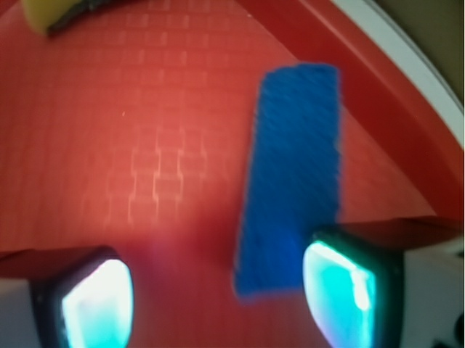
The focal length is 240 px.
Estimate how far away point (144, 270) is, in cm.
10.3
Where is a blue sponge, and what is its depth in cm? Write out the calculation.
Pixel: (294, 174)
Opposite edges: (279, 291), (311, 64)
Size in pixels = sqrt((311 - 279)^2 + (291 - 64)^2) = 229 px
Physical size ≈ 10.2 cm
Distance = focal length * physical size / size in pixels = 240 * 10.2 / 229 = 10.7 cm
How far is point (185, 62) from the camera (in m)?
0.12
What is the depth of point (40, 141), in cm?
10.7
